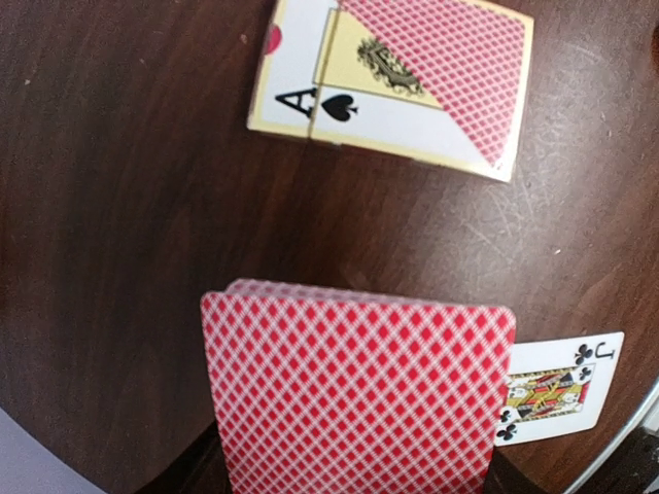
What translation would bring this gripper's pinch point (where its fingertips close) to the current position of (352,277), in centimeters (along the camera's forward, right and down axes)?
(4.4, 0.5, -4.5)

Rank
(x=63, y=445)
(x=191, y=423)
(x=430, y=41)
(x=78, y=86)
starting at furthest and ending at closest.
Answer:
(x=63, y=445) → (x=191, y=423) → (x=78, y=86) → (x=430, y=41)

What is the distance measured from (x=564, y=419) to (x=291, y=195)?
0.597ft

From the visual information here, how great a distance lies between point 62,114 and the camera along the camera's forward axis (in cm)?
12.8

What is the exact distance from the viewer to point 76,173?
0.442ft

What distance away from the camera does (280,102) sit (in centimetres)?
10.4

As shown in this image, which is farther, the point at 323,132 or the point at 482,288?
the point at 482,288

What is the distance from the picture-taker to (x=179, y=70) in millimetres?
122

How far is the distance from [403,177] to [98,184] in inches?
5.48

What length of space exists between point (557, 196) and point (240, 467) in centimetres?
14.8

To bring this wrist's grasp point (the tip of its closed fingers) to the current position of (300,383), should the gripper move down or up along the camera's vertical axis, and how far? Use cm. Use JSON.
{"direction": "up", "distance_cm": 2.9}

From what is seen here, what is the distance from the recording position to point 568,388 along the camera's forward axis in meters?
0.143

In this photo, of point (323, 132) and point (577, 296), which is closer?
point (323, 132)

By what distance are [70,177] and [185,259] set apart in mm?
81

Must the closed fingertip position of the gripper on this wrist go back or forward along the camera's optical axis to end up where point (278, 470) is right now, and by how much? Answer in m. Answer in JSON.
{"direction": "back", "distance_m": 0.026}

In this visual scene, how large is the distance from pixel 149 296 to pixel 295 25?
0.131 m

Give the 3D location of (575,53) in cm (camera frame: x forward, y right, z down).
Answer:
(10.8, 10.3, -8.9)

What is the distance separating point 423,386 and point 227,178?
4.30 inches

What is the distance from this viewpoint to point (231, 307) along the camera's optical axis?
2.58 inches

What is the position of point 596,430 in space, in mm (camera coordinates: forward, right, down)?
(149, 154, 104)

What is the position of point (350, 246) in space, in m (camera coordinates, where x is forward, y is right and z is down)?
(0.134, 0.005, -0.004)

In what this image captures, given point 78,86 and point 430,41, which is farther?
point 78,86

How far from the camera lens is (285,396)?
65 mm

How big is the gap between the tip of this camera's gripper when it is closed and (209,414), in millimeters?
99

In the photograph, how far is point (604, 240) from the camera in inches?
4.95

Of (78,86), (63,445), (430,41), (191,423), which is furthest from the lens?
(63,445)

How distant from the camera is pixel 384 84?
10.1cm
